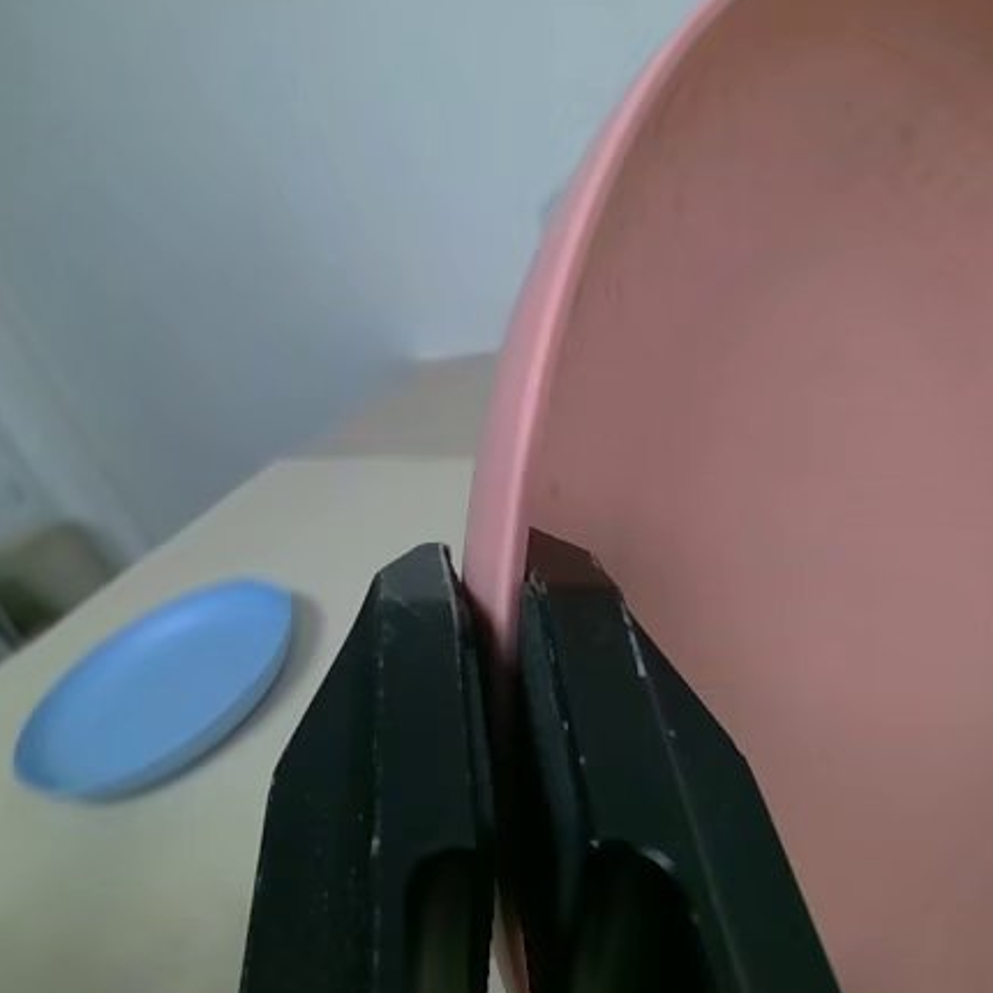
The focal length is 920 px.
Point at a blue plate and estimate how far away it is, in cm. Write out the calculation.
Location: (81, 728)
Edges: (27, 782), (292, 605)
Apparent size = √((292 - 27)² + (782 - 605)²) = 319 px
Real size ≈ 18.9 cm
Distance = focal length · real size / apparent size = 920 · 18.9 / 319 = 54.5 cm
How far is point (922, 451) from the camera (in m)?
0.16
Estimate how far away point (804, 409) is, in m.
0.14
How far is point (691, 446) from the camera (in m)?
0.12
